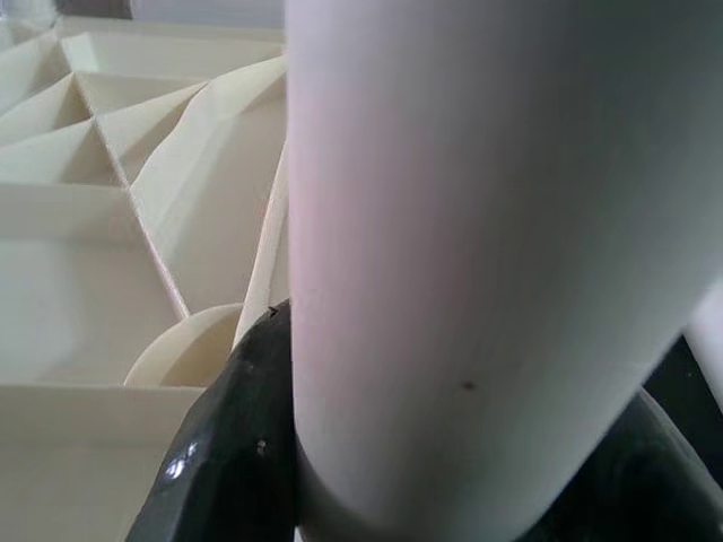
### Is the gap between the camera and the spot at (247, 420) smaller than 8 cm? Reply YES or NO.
YES

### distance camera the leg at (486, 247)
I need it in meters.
0.050 m

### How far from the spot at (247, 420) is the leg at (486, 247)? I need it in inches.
1.4 in

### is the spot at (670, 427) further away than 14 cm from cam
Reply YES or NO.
NO

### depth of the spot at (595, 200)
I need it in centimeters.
4.7 cm

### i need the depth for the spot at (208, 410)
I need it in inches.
2.3 in

